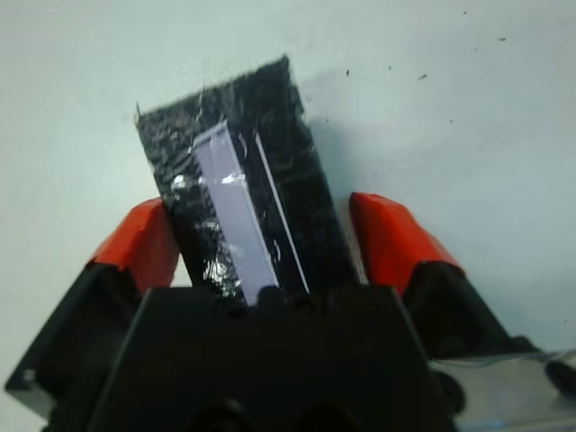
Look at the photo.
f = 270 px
Q: Looking at this photo, what's the depth of point x=528, y=105, in cm?
A: Around 10.6 cm.
Q: Distance from point x=528, y=105 to point x=221, y=234, in cm?
A: 13.3 cm
Q: Quick one: depth of point x=319, y=185, in cm?
A: Roughly 9.5 cm.
